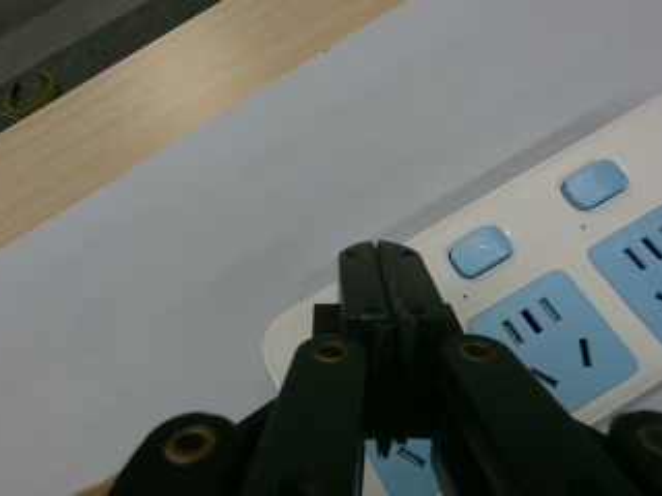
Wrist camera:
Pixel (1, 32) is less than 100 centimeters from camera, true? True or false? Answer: False.
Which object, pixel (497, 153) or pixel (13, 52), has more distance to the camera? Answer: Pixel (13, 52).
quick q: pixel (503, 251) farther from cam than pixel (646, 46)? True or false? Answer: False.
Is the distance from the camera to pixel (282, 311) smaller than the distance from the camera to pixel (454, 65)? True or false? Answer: True.
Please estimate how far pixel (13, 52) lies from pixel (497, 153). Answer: ~166.2 centimeters.
